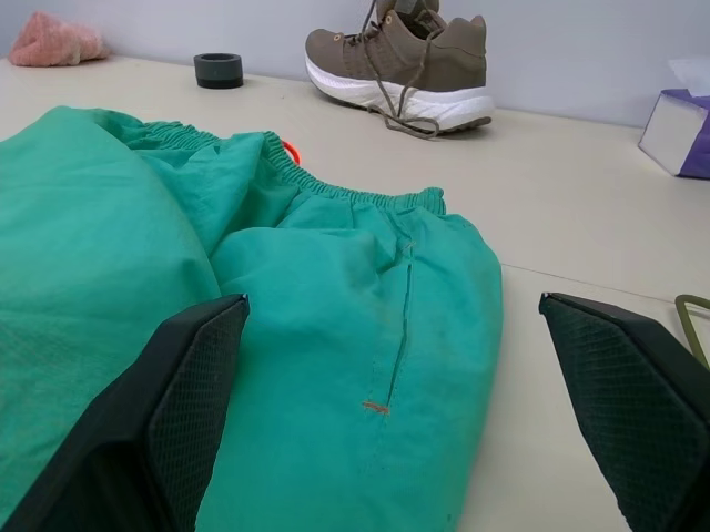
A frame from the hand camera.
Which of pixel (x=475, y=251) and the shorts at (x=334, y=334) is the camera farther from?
pixel (x=475, y=251)
